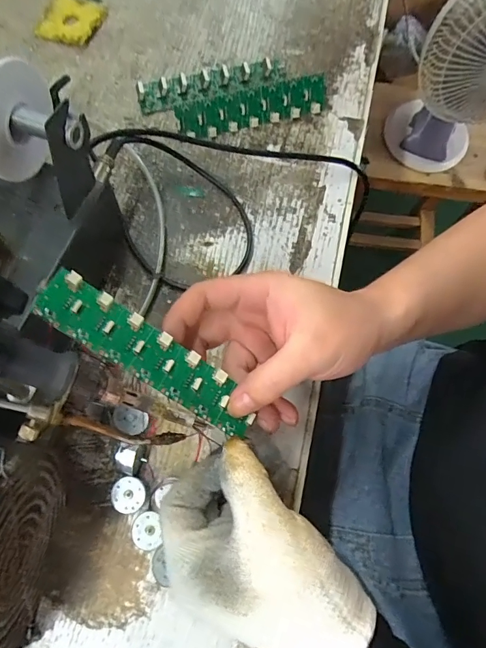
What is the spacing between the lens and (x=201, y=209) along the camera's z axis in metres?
0.364

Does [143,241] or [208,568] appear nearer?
[208,568]

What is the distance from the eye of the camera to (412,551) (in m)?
0.370

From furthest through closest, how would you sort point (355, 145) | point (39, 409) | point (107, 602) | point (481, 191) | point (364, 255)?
1. point (364, 255)
2. point (481, 191)
3. point (355, 145)
4. point (107, 602)
5. point (39, 409)

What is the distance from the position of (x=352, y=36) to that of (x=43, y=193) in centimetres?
34.5

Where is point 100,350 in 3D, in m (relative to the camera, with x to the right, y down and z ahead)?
(-0.078, 0.015, 0.223)

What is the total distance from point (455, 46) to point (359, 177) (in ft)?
1.021

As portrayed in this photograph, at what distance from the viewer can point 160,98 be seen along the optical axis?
395mm

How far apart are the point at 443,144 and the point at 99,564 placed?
2.662 ft

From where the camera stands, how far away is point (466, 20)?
552mm

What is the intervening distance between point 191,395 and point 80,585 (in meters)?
0.152

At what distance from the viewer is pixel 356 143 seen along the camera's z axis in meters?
0.392

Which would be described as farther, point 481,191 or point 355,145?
point 481,191

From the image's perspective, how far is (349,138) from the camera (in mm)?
394

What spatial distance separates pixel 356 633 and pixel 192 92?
16.92 inches

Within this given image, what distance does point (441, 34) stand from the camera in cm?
56.0

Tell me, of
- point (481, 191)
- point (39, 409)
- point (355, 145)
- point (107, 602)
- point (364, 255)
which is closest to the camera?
point (39, 409)

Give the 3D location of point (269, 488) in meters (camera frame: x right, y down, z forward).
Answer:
(0.013, 0.083, 0.205)

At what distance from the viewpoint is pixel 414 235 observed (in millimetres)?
1090

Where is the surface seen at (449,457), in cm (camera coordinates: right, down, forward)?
(19.2, 12.6, 39.3)

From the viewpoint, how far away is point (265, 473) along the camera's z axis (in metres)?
0.212

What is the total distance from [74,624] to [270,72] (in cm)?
47.1

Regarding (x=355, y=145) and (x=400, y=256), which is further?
(x=400, y=256)
